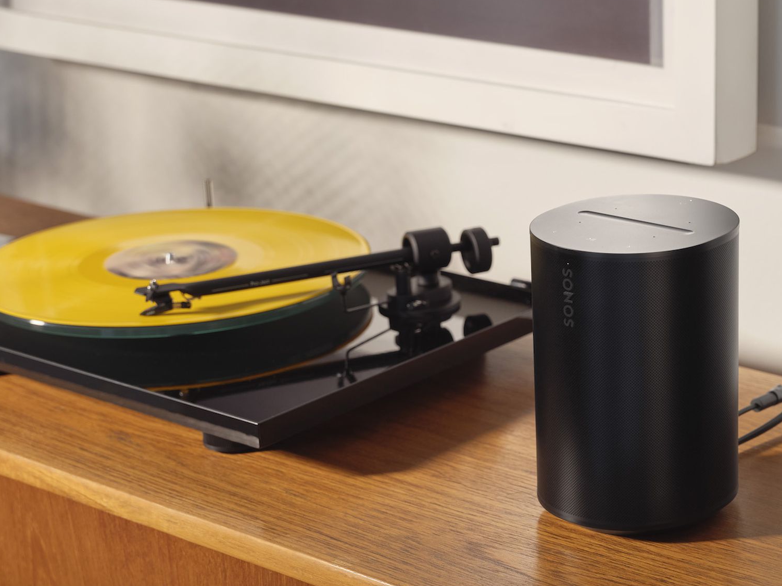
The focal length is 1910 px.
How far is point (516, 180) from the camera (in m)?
1.525
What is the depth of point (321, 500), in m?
1.210
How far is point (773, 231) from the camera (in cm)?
139.4
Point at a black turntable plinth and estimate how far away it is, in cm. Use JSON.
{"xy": [229, 356], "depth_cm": 133.2}
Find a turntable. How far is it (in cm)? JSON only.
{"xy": [219, 318], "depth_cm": 130.6}
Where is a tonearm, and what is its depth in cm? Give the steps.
Location: (402, 262)
Edge pixels: (140, 294), (490, 262)
Size in pixels = √((490 − 140)² + (294 − 262)²) = 351 px
Actual size ≈ 25.4 cm
Distance = focal length × actual size ÷ size in pixels = 1910 × 25.4 ÷ 351 = 138.2 cm
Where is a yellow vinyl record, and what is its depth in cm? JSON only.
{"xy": [163, 253], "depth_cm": 142.8}
